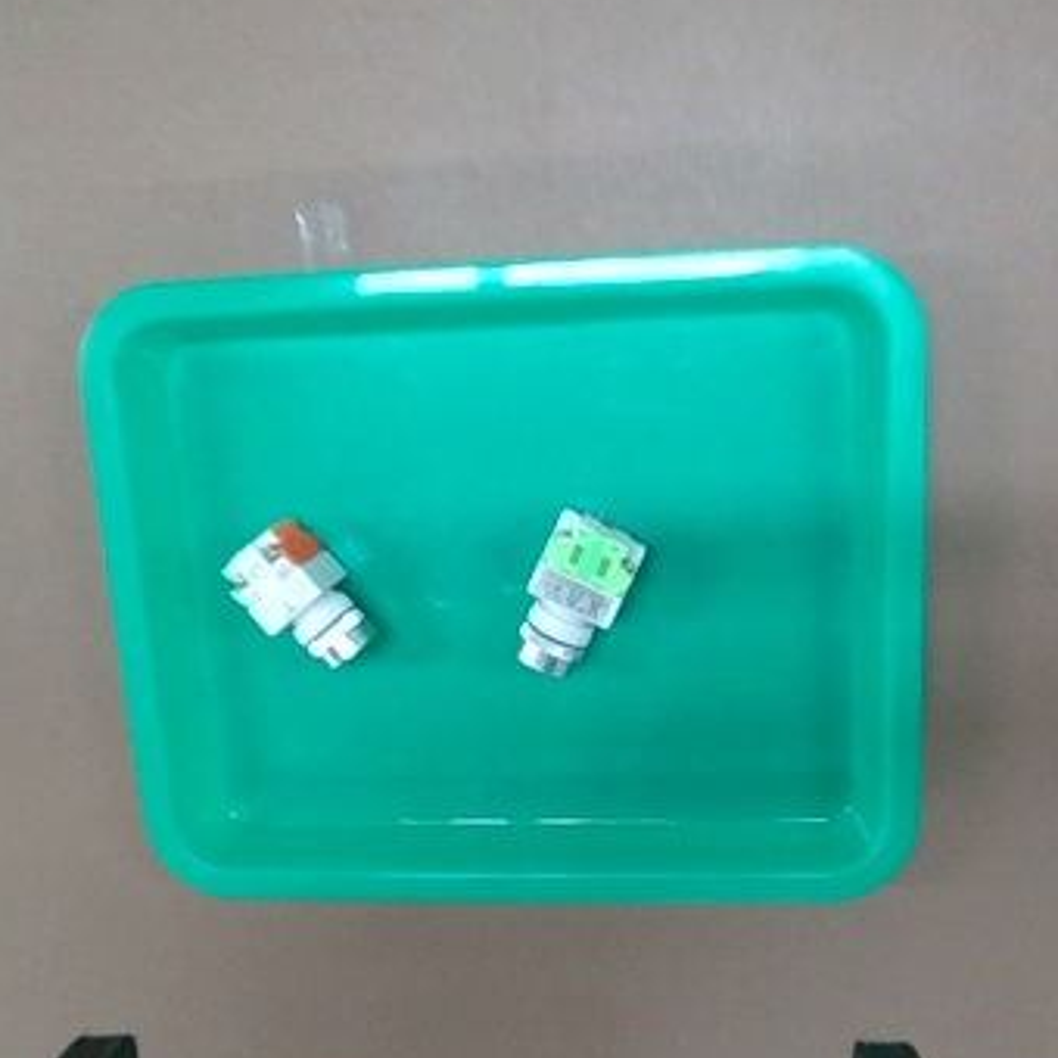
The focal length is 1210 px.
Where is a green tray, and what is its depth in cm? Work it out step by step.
Pixel: (723, 402)
Opposite edges: (116, 609), (921, 567)
Span in pixels = √((921 - 116)² + (609 - 567)²) = 806 px
Physical span ≈ 32.7 cm
Distance = focal length × physical span / span in pixels = 1210 × 32.7 / 806 = 49.1 cm
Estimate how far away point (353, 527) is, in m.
0.514
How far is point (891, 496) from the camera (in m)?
0.458
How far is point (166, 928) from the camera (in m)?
0.572
